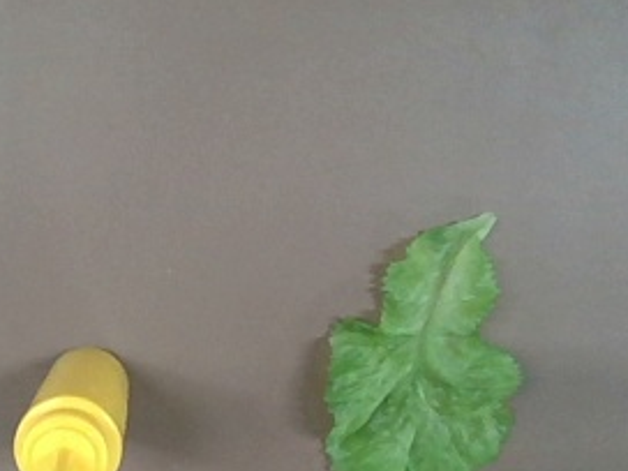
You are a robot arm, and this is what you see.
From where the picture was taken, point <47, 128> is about 20 in away.
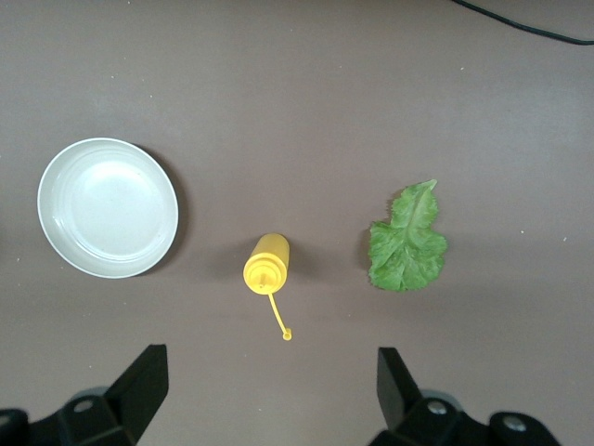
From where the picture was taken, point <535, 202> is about 20 in away.
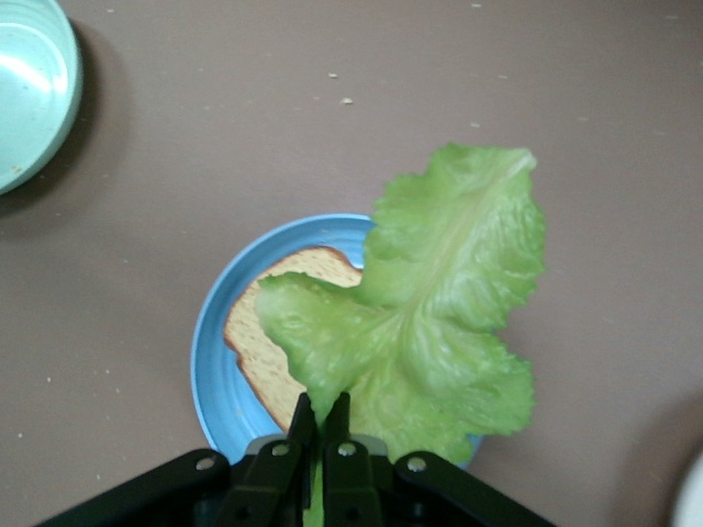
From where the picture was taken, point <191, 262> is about 13 in away.
